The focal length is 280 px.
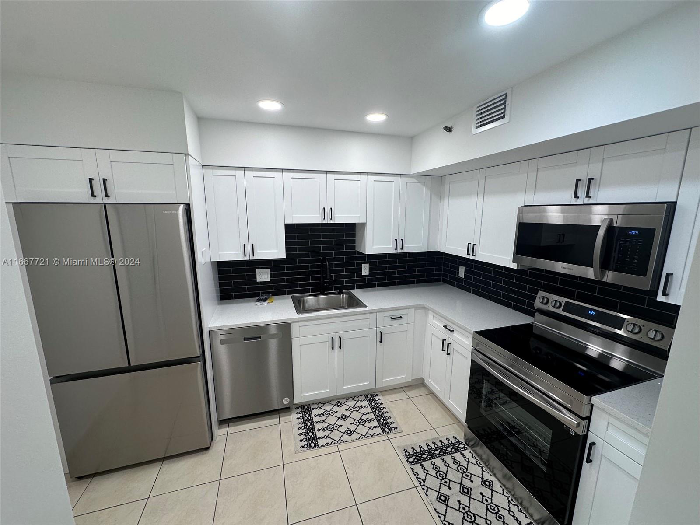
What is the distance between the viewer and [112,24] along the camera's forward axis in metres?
1.12

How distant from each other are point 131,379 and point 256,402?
0.92 meters

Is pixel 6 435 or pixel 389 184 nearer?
pixel 6 435

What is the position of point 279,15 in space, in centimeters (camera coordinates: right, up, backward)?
(-27, 94, -108)

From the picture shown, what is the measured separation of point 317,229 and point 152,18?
1.95m

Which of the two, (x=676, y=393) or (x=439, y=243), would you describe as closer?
(x=676, y=393)

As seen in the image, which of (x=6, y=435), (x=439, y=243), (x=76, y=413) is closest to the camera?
(x=6, y=435)

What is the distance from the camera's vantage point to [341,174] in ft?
8.56

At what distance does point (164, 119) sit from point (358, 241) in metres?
1.87

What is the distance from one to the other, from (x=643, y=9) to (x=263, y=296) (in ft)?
9.44

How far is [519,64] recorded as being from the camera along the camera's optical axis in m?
1.42

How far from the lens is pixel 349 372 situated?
2582 millimetres

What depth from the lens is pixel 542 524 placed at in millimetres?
1569

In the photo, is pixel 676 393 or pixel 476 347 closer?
pixel 676 393

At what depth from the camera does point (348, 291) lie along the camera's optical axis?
119 inches

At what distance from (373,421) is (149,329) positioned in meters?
1.83

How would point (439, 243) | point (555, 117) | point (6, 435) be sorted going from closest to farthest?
point (6, 435) → point (555, 117) → point (439, 243)

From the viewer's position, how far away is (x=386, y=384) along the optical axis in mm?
2709

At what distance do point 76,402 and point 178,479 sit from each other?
32.2 inches

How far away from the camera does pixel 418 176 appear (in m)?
2.84

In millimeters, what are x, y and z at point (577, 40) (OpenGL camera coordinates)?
(979, 957, -1221)

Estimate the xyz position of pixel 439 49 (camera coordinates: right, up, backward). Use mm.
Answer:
(404, 966, -1288)

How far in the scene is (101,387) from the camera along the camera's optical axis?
5.98 ft
